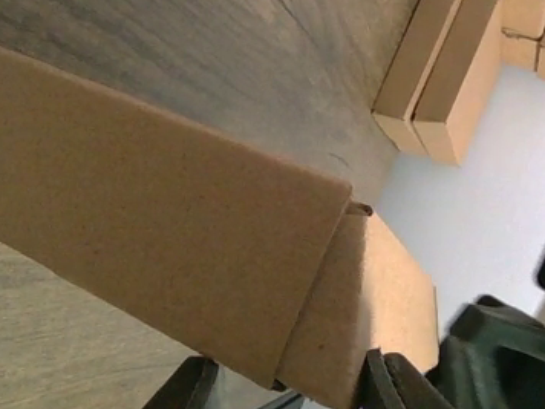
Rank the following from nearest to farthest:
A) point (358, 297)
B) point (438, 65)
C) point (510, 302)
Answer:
point (358, 297)
point (438, 65)
point (510, 302)

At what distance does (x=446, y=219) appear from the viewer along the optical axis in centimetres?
72.5

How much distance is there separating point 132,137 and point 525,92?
70.4cm

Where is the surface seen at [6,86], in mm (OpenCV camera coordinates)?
(-47, -21, 107)

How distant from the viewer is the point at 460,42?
1.742 feet

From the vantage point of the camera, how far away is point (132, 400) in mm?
353

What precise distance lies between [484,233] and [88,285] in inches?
26.64

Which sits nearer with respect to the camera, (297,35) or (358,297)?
(358,297)

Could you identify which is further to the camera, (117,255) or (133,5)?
(133,5)

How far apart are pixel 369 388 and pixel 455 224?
0.669 metres

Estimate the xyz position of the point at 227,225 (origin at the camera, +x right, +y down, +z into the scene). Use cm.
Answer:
(-0.7, 0.3, 9.0)

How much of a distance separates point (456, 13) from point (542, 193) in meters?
0.271

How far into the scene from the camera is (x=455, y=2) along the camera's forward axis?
1.726ft

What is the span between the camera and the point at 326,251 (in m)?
0.087

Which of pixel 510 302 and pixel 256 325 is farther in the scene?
pixel 510 302

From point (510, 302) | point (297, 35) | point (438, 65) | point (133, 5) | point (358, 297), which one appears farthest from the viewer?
point (510, 302)

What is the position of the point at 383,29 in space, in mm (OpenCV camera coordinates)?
(91, -143, 481)

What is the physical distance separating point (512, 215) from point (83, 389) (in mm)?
555

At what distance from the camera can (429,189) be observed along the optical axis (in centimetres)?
73.4

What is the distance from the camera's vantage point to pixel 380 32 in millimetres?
477

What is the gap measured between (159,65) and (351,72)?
0.237 meters

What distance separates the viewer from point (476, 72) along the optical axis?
56.5 centimetres

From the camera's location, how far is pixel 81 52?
20.7 centimetres
